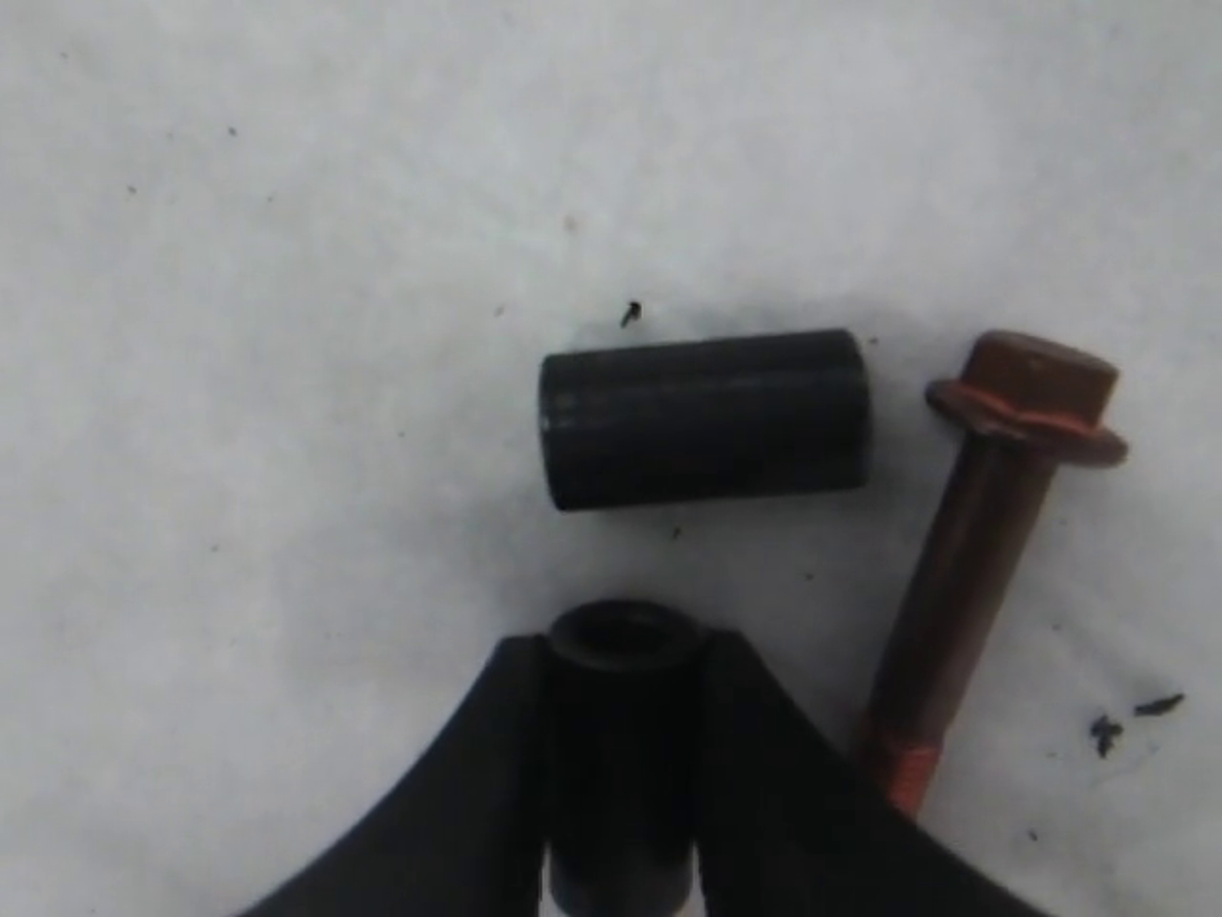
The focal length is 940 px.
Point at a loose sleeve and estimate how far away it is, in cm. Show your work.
Location: (705, 419)
Opposite edges: (538, 434), (871, 407)
Apparent span = sqrt((871 - 538)^2 + (434 - 407)^2) = 334 px
Actual span: about 3.5 cm
Distance from the camera = focal length * actual span / apparent span = 940 * 3.5 / 334 = 9.9 cm
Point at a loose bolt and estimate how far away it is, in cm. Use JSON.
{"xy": [984, 554], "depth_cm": 10.4}
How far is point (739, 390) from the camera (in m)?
0.10
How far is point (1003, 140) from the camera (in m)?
0.10
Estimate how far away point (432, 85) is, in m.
0.10
